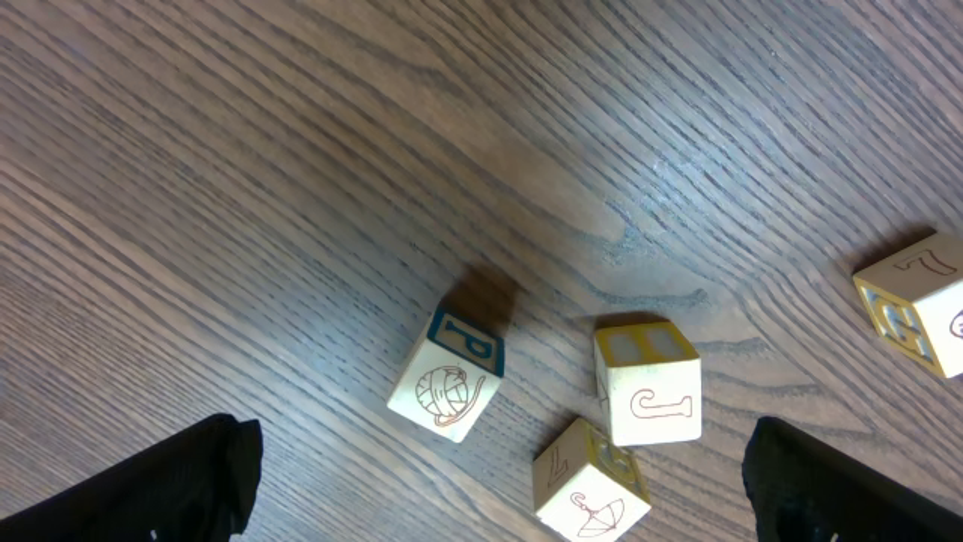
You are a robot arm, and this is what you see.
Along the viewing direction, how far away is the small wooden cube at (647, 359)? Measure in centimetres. The camera is 16.0 centimetres from the small wooden cube at (647, 359).
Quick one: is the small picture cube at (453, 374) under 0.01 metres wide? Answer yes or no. No.
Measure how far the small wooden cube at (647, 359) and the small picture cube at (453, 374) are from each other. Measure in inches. Looks like 2.5 inches.
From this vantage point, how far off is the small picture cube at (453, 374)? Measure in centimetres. It's about 16.1 centimetres away.
